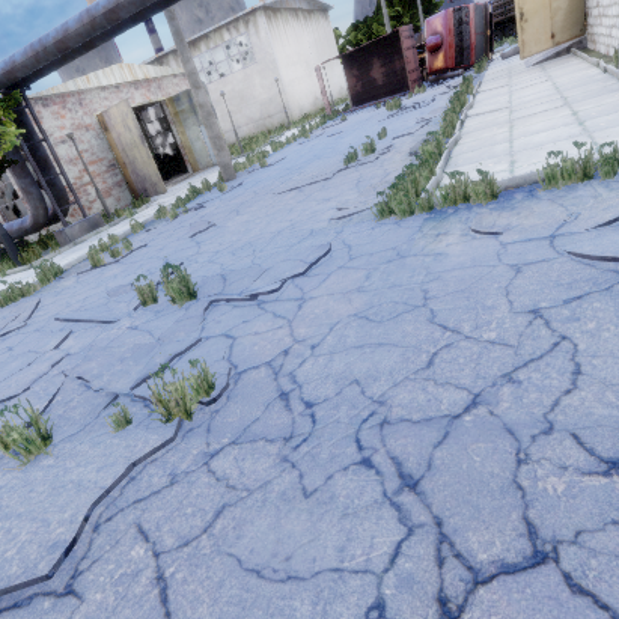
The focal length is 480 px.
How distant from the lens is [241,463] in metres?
2.85

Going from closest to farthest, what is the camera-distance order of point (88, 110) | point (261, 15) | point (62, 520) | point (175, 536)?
point (175, 536) < point (62, 520) < point (88, 110) < point (261, 15)

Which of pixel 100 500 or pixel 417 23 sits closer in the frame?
pixel 100 500

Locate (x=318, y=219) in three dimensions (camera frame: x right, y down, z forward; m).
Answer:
(0.12, -1.43, 8.02)

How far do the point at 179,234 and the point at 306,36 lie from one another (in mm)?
37841

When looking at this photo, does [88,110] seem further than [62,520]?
Yes

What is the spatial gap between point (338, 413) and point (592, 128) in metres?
6.91

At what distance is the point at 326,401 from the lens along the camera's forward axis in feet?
10.5

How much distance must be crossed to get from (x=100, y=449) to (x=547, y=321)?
3.27 m

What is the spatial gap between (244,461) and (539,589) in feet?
5.50

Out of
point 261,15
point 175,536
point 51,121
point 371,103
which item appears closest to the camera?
point 175,536

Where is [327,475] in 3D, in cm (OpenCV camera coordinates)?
(9, 90, 254)

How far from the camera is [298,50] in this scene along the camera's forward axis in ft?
133

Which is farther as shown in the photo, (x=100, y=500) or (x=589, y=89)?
(x=589, y=89)

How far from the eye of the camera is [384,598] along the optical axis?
183 centimetres

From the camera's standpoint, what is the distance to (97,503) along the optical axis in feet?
9.19

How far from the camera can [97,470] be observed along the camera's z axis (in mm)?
3134

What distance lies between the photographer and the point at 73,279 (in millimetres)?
10293

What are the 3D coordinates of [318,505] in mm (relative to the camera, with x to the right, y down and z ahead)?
(40, 994, 2364)

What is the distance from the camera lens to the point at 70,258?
13.4 metres

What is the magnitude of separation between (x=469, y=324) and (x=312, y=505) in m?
1.85

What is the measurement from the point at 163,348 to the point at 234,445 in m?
2.13

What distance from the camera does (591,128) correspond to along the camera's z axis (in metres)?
7.67
